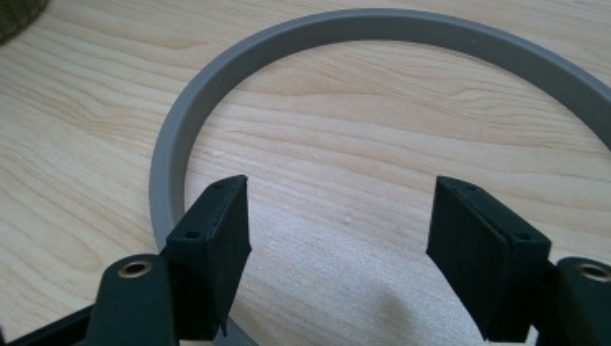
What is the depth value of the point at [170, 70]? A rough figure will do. 195 millimeters
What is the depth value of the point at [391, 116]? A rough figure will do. 174 millimeters
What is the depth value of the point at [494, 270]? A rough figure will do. 70 millimeters
